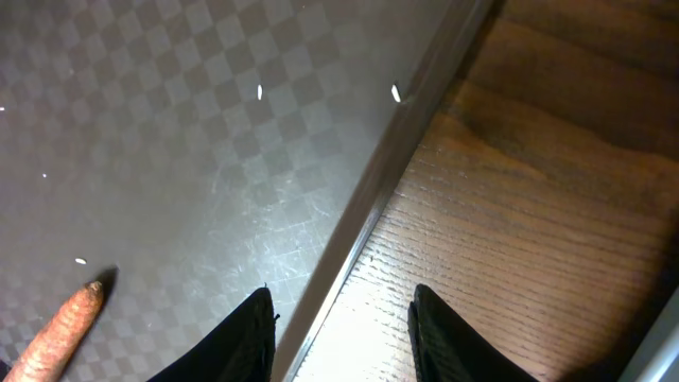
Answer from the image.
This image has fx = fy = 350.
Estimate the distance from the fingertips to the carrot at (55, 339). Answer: approx. 210 mm
